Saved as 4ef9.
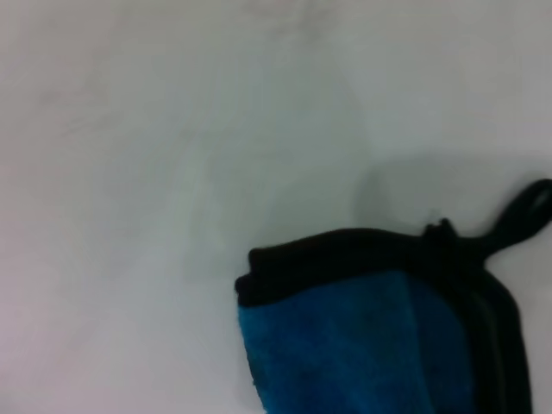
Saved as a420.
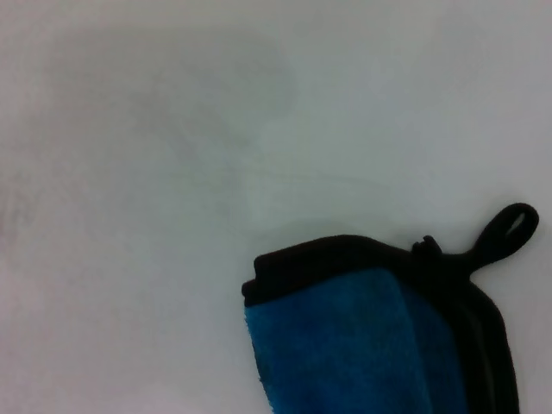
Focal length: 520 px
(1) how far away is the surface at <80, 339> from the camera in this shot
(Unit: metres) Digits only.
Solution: 0.185
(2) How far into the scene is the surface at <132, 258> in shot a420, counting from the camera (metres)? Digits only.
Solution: 0.195
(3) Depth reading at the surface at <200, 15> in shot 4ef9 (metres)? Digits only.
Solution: 0.185
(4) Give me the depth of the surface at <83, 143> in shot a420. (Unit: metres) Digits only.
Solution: 0.208
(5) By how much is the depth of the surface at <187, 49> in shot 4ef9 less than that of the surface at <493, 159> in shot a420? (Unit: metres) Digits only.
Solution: 0.034
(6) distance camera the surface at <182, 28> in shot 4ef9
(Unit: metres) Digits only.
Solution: 0.184
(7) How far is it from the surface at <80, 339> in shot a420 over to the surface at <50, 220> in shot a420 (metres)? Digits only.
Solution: 0.046
